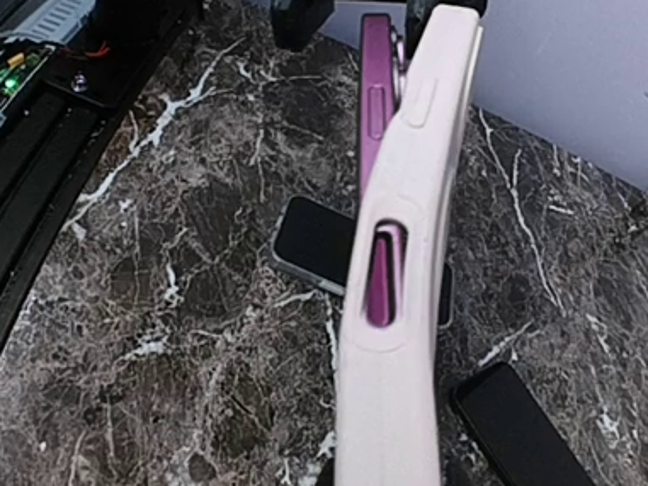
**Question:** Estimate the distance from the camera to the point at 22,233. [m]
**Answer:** 0.345 m

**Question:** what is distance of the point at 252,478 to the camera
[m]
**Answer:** 0.319 m

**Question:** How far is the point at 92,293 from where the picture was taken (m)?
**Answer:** 0.344 m

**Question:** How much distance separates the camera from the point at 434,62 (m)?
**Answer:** 0.117 m

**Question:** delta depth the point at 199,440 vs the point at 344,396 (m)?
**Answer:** 0.250 m

